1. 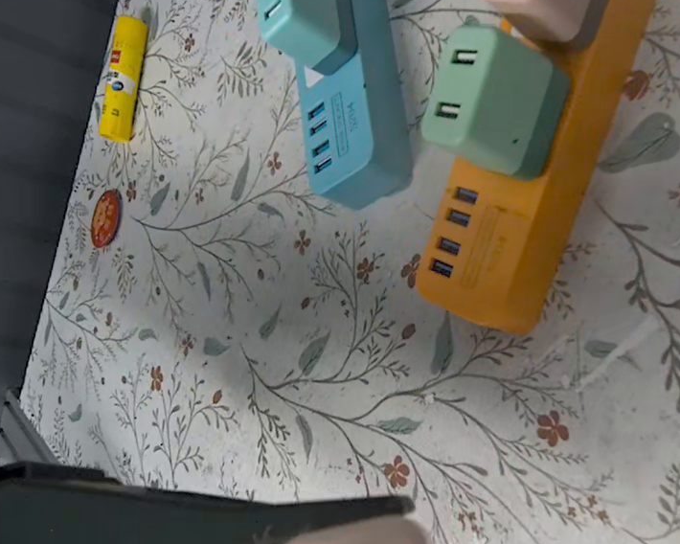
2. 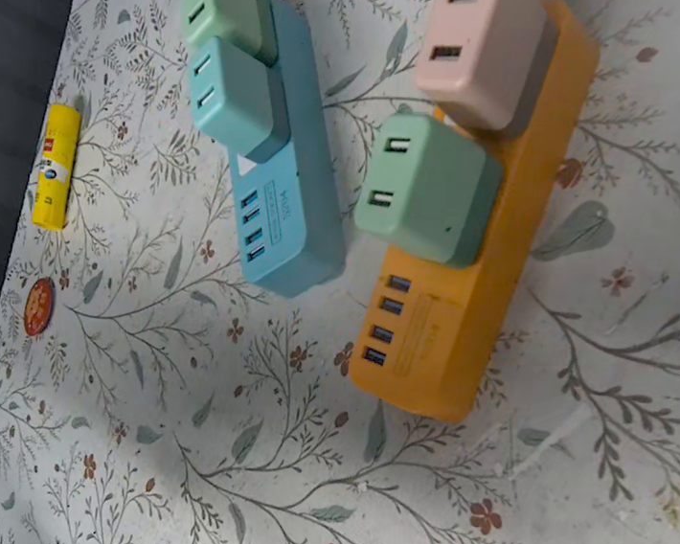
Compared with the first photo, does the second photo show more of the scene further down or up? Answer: Up
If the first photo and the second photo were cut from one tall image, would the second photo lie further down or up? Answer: Up
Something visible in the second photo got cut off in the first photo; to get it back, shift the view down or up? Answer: Up
